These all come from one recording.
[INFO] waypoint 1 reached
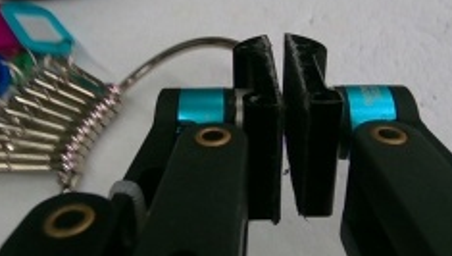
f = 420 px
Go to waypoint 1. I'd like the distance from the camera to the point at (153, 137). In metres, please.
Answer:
0.088
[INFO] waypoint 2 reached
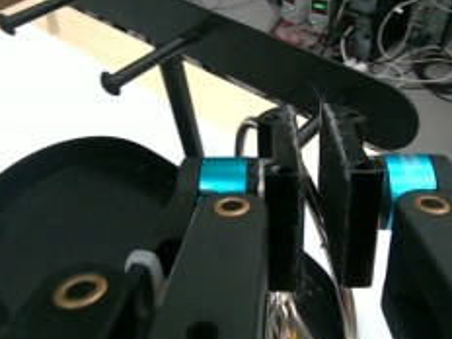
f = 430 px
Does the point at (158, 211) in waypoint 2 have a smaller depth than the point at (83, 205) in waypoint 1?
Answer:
nope
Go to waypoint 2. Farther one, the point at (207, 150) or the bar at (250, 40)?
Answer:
point at (207, 150)
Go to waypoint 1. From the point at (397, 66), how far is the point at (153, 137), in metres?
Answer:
0.118
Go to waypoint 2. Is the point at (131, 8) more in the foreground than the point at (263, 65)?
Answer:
nope
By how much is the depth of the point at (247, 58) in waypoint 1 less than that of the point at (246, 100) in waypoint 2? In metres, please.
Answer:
0.332
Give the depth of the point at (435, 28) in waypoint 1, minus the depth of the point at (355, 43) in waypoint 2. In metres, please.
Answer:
-1.320
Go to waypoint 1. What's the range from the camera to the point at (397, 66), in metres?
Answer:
0.165
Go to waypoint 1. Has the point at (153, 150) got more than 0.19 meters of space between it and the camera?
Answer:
nope
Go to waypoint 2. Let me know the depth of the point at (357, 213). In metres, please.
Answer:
0.084
